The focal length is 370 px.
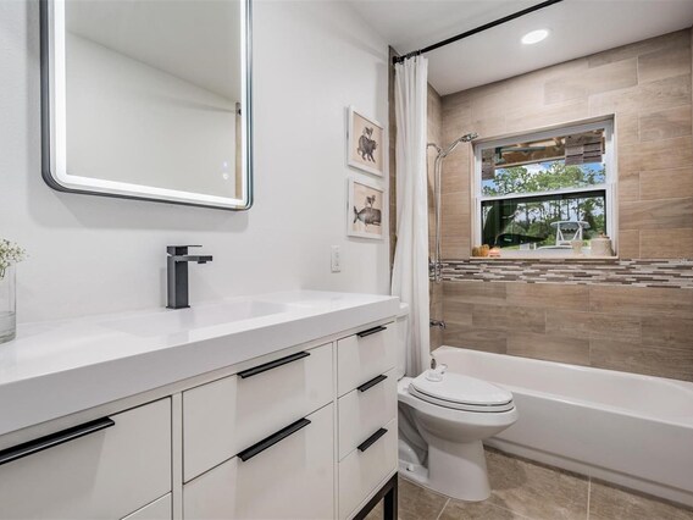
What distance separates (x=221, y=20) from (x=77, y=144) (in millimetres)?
740

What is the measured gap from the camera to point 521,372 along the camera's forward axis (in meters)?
2.73

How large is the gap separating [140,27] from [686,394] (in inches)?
121

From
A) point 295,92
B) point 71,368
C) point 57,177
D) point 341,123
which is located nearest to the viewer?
point 71,368

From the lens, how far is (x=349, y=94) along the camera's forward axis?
2.04 meters

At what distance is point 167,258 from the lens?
44.6 inches

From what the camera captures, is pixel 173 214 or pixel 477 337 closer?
pixel 173 214

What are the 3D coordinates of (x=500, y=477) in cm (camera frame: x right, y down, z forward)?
(78, 111, 193)

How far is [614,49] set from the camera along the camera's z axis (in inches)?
99.3

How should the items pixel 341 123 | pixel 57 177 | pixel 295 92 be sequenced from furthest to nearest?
pixel 341 123 > pixel 295 92 > pixel 57 177

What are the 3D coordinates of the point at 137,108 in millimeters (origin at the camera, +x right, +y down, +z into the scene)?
(-637, -462, 1095)

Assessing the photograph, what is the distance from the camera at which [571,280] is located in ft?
8.69

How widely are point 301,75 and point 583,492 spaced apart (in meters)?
2.39

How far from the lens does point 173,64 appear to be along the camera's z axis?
1205 mm

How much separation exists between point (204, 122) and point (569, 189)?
2632 millimetres

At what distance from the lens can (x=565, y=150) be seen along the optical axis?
9.27 ft

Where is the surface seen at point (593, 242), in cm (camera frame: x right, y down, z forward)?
(171, -12, 264)

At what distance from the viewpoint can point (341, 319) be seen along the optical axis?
1114 mm

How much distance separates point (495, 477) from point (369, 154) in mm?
1861

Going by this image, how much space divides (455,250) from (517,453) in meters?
1.52

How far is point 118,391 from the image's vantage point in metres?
0.59

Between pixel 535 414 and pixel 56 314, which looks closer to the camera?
pixel 56 314

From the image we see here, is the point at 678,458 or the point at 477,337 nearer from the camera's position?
the point at 678,458
